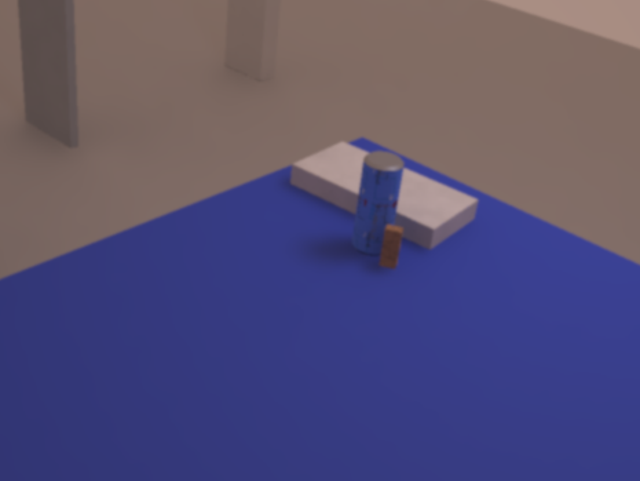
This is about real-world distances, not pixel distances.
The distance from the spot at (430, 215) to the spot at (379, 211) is 11.1 centimeters.
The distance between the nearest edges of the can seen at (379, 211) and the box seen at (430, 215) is 2.8 centimeters.
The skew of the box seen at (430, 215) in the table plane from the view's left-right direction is 39 deg.
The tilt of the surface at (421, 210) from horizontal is 0 deg.
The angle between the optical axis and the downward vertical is 59 deg.
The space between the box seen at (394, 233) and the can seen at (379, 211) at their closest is 0.8 centimeters.
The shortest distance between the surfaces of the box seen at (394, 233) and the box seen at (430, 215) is 6.4 centimeters.
